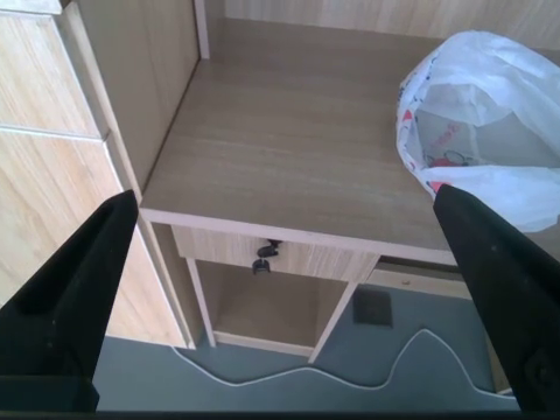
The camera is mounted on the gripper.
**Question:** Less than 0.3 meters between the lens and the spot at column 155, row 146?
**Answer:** Nope.

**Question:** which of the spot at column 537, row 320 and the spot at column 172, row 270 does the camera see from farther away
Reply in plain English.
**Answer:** Of the spot at column 537, row 320 and the spot at column 172, row 270, the one with the larger depth is the spot at column 172, row 270.

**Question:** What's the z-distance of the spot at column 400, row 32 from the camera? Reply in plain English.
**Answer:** The distance from the camera to the spot at column 400, row 32 is 0.745 meters.

